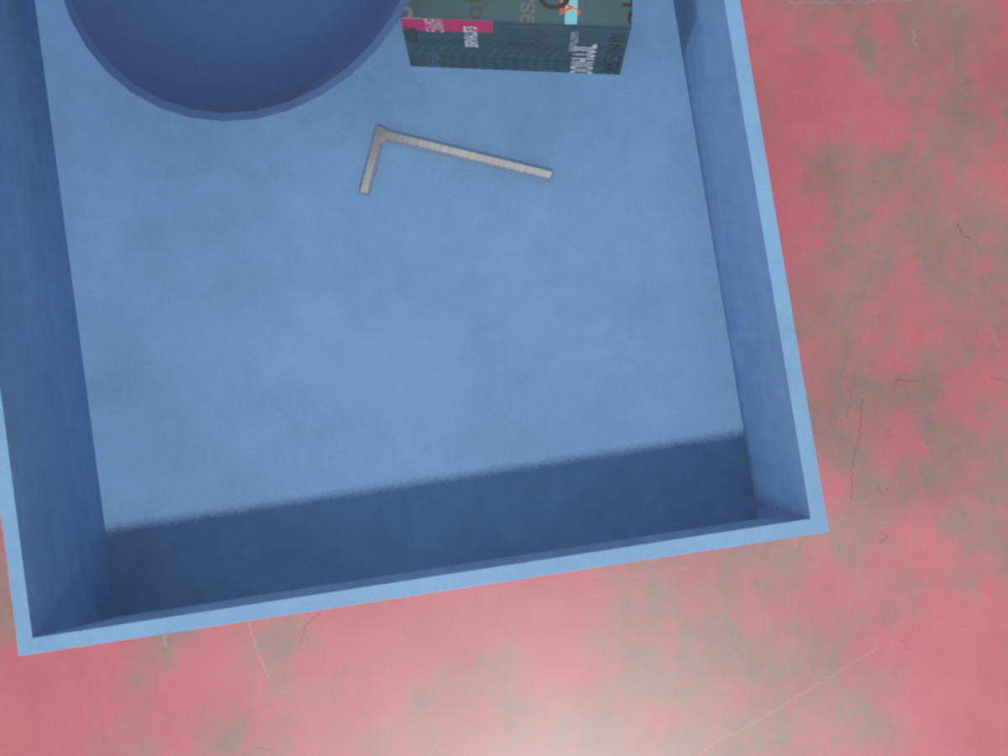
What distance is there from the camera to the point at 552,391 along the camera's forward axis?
0.668 meters

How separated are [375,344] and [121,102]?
140 millimetres

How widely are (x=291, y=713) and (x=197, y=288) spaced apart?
0.169 m

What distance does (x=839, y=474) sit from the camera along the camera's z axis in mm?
668

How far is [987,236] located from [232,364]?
30.0cm

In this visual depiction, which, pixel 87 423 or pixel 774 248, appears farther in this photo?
pixel 87 423

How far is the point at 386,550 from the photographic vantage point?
663 mm

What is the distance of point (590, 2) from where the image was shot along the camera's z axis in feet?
2.005

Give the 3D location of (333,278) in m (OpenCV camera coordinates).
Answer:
(-0.067, -0.039, 0.672)

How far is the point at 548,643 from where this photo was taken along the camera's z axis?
2.175 feet

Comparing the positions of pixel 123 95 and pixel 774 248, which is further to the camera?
pixel 123 95

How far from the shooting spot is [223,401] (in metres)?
0.668

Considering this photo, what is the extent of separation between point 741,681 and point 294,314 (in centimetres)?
22.4

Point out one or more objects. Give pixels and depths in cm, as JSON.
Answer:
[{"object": "hex key", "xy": [443, 151], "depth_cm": 67.1}]

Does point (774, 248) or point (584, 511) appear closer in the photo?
point (774, 248)

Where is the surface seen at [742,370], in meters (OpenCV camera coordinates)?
(0.090, -0.003, 0.646)

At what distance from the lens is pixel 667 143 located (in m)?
0.676

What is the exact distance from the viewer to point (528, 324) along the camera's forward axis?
26.38 inches
